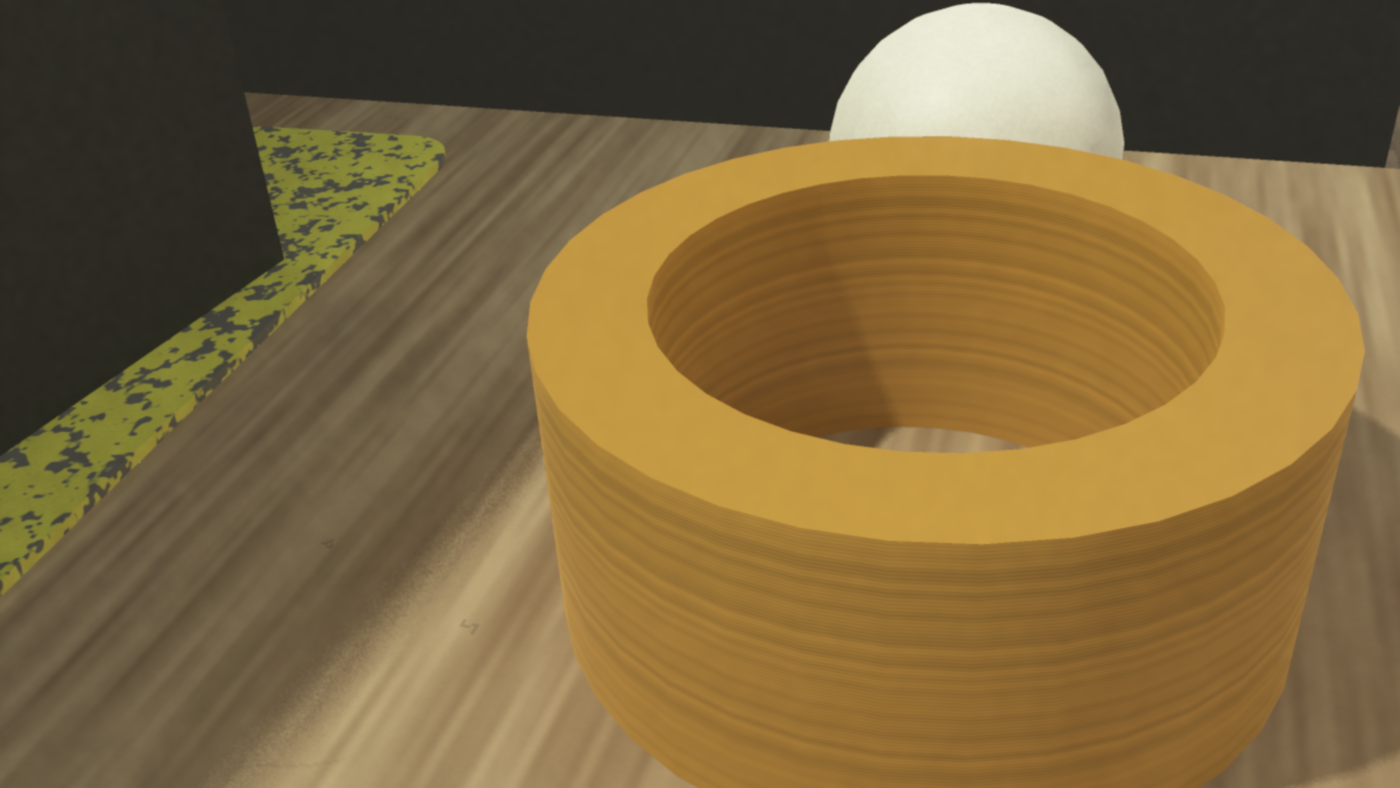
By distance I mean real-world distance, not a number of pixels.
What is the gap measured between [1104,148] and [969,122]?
1.09 inches

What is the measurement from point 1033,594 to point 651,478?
0.04 meters

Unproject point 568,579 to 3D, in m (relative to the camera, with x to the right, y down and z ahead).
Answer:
(-0.018, 0.025, 0.188)

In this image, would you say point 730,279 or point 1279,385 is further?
point 730,279

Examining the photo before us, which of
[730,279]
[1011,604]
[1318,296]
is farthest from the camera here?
[730,279]

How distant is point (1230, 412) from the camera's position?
6.21 inches

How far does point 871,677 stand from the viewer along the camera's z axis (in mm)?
153

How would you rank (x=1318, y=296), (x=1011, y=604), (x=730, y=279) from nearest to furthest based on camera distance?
1. (x=1011, y=604)
2. (x=1318, y=296)
3. (x=730, y=279)

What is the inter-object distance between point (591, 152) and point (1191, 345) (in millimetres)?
197

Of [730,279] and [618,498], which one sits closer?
[618,498]

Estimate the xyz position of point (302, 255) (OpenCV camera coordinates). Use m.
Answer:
(-0.089, -0.031, 0.308)

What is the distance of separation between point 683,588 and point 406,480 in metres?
0.09

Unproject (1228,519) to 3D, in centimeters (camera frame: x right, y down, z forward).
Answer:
(5.6, 1.3, 14.7)

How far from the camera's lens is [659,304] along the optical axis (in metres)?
0.20

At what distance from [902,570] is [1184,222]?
0.280 feet

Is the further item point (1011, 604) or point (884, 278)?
point (884, 278)

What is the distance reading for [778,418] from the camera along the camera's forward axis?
0.24 meters

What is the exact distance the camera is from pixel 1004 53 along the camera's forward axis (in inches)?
9.72

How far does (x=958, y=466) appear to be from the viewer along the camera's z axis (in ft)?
0.50

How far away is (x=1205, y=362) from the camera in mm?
188

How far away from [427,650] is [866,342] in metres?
0.09

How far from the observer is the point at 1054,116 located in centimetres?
24.5

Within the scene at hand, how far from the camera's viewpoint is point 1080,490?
0.482 feet
